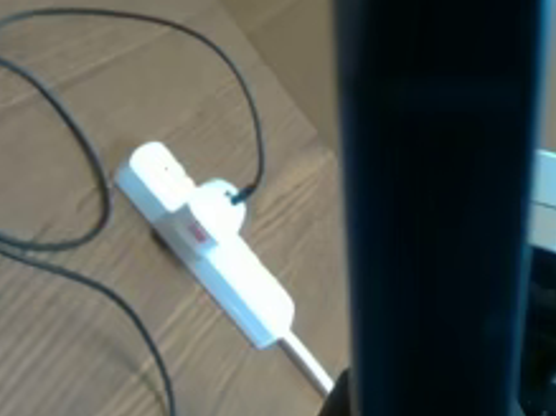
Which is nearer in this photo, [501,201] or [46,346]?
[501,201]

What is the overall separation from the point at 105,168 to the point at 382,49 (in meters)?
0.706

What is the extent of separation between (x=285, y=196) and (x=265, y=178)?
0.034m

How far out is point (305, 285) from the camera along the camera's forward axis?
2.916 feet

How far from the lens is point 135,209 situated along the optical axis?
740 millimetres

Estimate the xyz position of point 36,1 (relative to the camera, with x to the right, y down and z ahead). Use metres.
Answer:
(-0.212, -0.188, 0.779)

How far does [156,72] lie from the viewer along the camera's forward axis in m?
0.876

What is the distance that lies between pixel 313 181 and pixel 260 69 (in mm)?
165

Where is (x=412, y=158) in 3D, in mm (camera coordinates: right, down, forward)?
(8, -3, 48)

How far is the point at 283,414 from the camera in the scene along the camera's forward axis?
754 mm

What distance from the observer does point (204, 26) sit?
1.010 m

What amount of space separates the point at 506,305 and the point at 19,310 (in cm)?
57.6

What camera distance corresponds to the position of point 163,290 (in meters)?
0.717

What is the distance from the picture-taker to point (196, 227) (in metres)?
0.718

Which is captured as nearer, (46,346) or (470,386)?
(470,386)

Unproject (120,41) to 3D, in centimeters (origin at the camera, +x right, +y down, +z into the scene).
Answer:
(-15.1, -16.6, 84.8)

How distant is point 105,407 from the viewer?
0.613 meters

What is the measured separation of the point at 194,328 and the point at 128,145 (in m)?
0.177

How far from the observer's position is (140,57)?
86.3cm

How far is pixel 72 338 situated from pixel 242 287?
0.582ft
